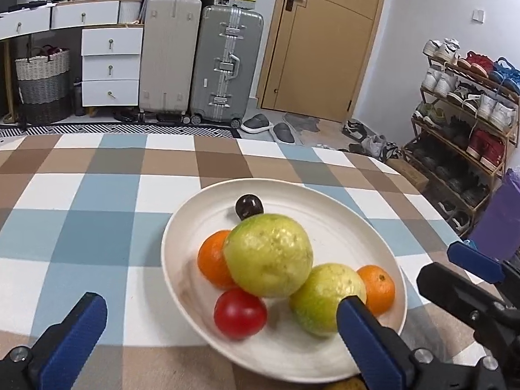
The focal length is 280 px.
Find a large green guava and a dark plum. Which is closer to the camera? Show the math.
Large green guava: at (267, 255), depth ≈ 14.2 cm
Dark plum: at (249, 206), depth ≈ 24.0 cm
Comparison: 14.2 < 24.0
Closer: large green guava
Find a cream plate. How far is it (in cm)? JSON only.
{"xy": [319, 213], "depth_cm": 27.1}
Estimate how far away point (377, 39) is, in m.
2.04
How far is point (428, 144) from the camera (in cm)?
144.3
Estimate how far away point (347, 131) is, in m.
2.23
